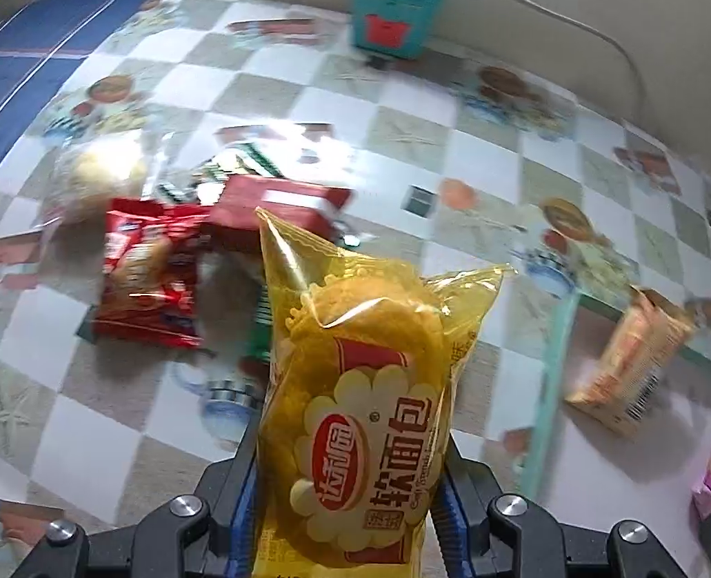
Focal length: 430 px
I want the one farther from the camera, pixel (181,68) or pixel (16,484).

pixel (181,68)

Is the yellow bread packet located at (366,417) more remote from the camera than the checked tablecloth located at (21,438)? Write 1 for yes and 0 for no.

0

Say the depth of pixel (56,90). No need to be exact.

314 millimeters

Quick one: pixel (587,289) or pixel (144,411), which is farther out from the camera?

pixel (587,289)

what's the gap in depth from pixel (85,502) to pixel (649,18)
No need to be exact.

102 millimeters

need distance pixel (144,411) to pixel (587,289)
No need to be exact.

325 millimeters

